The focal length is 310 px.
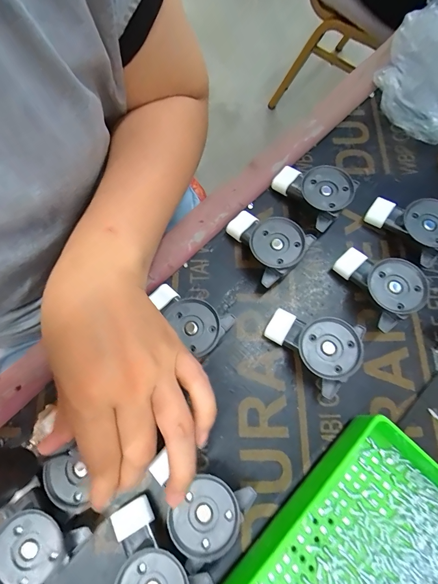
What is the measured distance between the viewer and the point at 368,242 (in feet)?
0.910

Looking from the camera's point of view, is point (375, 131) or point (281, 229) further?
point (375, 131)

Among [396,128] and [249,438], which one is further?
[396,128]

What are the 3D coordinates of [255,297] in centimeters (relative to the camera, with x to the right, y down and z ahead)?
(3.0, 0.4, 26.0)

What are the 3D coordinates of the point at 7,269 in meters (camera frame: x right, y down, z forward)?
(-0.156, -0.017, 0.232)

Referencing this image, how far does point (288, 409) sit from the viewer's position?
235mm

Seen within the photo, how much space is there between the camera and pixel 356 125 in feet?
1.016

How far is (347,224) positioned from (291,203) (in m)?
0.053

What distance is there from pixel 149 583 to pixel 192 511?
4.4cm

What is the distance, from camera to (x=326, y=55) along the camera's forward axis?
102.8cm

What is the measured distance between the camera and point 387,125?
12.08 inches

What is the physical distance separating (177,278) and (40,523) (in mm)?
185

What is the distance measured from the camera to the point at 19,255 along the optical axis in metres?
0.230

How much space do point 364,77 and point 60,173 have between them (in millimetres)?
312

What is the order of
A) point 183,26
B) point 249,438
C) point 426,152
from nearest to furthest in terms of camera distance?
point 249,438 → point 183,26 → point 426,152

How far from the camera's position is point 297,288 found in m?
0.262

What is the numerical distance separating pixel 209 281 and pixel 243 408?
104 millimetres

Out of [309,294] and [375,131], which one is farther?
[375,131]

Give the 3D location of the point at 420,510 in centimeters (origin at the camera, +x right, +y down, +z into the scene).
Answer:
(13.0, 14.1, 20.2)

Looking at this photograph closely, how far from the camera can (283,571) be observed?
0.195m

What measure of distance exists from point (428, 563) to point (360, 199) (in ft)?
0.927

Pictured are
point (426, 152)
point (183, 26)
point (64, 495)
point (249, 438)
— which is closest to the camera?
point (64, 495)

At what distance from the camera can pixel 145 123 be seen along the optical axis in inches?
9.99
